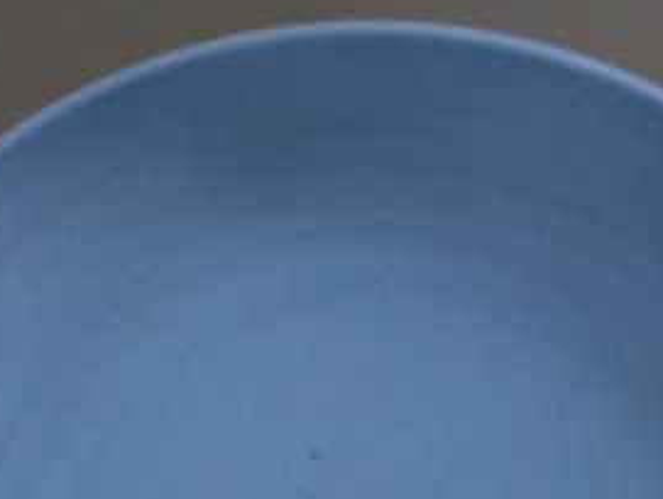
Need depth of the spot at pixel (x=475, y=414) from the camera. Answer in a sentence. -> The spot at pixel (x=475, y=414) lies at roughly 0.210 metres from the camera.
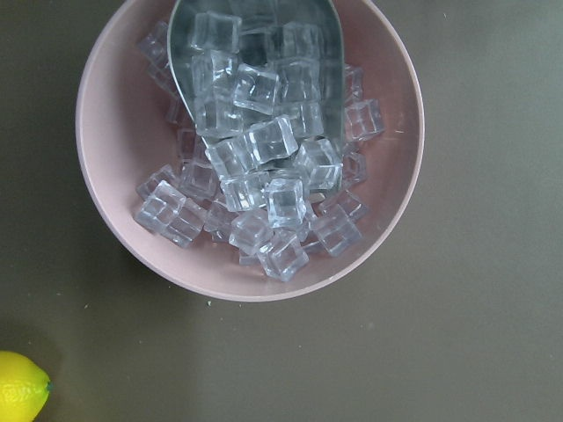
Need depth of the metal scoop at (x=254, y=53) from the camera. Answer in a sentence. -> The metal scoop at (x=254, y=53) lies at roughly 0.243 metres from the camera.
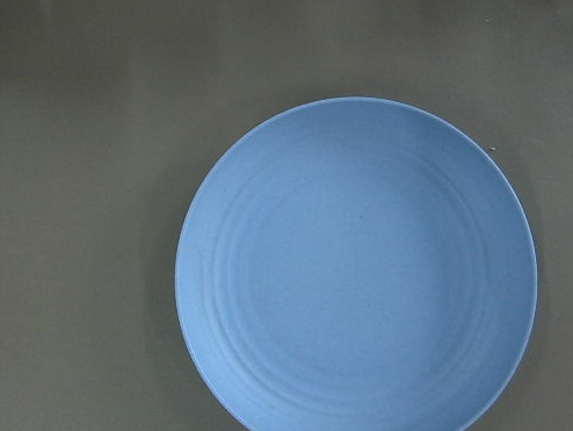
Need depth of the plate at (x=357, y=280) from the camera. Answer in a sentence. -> The plate at (x=357, y=280) lies at roughly 0.364 metres from the camera.
